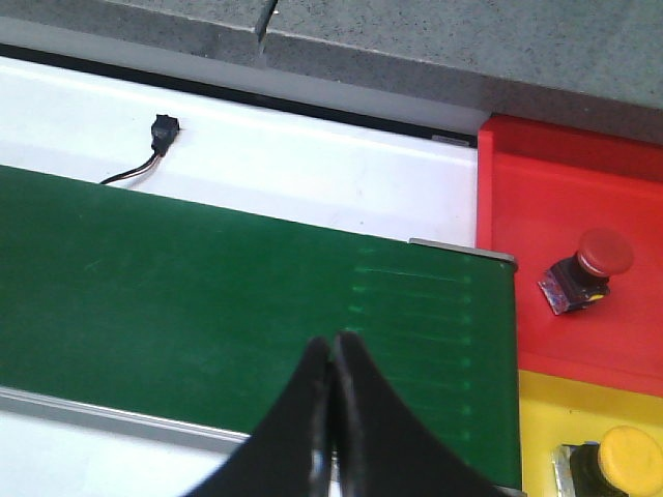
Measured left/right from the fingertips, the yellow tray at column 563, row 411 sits 168 mm to the right.
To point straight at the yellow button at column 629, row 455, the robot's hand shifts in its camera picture down.
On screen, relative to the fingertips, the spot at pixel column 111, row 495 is lower.
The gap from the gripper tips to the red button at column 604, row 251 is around 317 mm.
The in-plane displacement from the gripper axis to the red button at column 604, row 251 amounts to 192 mm to the right and 67 mm down.
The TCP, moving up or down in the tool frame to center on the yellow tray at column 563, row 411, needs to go 182 mm down.
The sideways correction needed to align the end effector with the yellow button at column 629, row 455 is 167 mm to the right.
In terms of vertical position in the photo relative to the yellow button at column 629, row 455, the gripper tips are further up.
